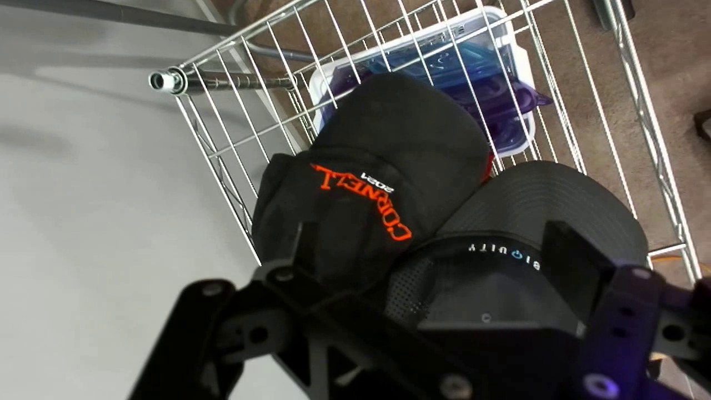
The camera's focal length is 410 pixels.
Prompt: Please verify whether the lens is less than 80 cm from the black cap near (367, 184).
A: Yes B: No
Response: A

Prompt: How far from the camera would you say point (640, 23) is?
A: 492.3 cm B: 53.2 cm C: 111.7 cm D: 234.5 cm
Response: C

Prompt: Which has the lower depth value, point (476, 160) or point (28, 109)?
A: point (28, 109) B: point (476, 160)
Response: B

